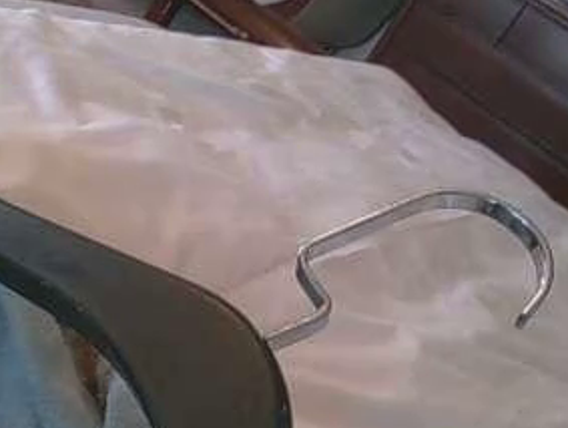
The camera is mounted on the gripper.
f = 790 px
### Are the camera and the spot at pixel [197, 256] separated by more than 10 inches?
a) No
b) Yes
b)

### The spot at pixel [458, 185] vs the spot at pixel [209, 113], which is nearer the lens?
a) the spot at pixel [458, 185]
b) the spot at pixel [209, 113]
b)

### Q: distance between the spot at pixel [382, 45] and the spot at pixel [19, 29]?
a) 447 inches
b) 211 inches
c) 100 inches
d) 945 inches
c)

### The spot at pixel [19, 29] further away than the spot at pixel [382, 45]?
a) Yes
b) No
b)

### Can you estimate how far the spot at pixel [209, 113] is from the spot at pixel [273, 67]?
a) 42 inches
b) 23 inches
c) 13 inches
c)

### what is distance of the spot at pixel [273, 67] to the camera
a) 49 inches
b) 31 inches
a)

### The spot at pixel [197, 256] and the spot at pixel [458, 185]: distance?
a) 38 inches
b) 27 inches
b)

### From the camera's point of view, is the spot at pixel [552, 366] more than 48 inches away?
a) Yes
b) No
b)

